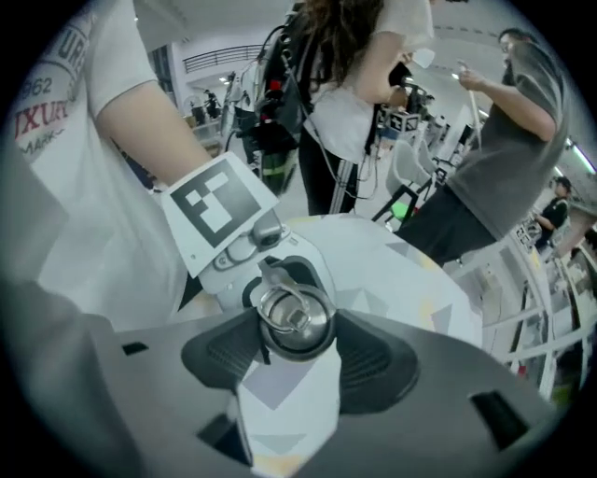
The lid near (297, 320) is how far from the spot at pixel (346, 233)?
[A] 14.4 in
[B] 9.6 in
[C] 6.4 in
B
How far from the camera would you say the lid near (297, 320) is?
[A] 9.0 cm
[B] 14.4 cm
A
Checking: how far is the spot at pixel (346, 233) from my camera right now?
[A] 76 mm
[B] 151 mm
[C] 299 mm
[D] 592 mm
C
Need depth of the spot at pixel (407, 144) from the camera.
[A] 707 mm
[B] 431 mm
A
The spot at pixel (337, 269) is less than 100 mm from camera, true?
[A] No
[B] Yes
A
